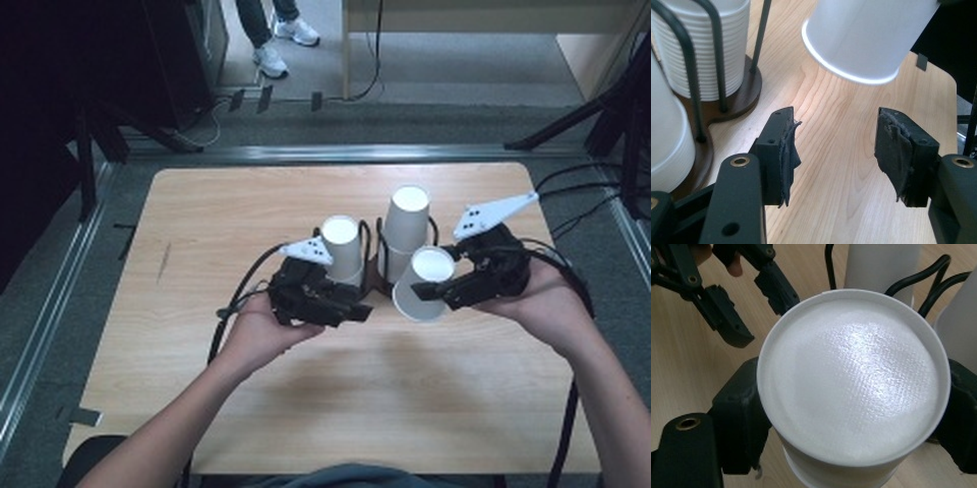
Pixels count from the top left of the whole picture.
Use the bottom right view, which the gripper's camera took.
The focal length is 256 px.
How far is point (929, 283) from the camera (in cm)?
35.2
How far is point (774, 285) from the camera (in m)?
0.19
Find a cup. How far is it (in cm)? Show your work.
Location: (855, 388)
Endpoints: (779, 321), (914, 449)
Size in the image = √((914 − 779)² + (449 − 321)²) = 186 px
Physical size ≈ 5.5 cm
Depth = focal length × physical size ÷ size in the image = 256 × 5.5 ÷ 186 = 7.6 cm
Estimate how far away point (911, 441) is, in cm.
6.7
